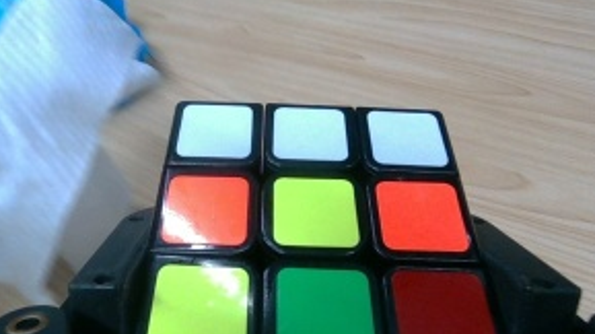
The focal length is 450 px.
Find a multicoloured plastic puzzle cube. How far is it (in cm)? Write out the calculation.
Location: (320, 330)
Opposite edges: (148, 268), (484, 274)
Size in pixels = √((484 − 148)² + (274 − 268)²) = 336 px
Physical size ≈ 4.8 cm
Distance from the camera = focal length × physical size ÷ size in pixels = 450 × 4.8 ÷ 336 = 6.4 cm
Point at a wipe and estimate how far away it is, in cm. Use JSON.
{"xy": [36, 118], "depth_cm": 13.8}
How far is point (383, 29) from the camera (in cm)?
29.6
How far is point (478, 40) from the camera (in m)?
0.27
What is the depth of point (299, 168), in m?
0.07
